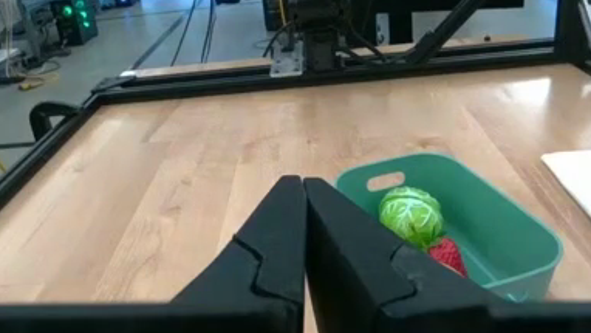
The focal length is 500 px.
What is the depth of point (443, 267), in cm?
6.7
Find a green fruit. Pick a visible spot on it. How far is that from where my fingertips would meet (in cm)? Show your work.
Where the fingertips would meet: at (307, 204), depth ≈ 11.0 cm
Green fruit: at (409, 217), depth ≈ 36.8 cm
Forward = object depth − fingertip depth = 36.8 − 11.0 = 25.8 cm
Right of the fingertips ≈ 9.9 cm
Down from the fingertips ≈ 5.5 cm
Total distance = √(forward² + right² + down²) = √(25.8² + 9.9² + 5.5²) = 28.2 cm
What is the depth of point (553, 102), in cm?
61.4
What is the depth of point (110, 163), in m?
0.615
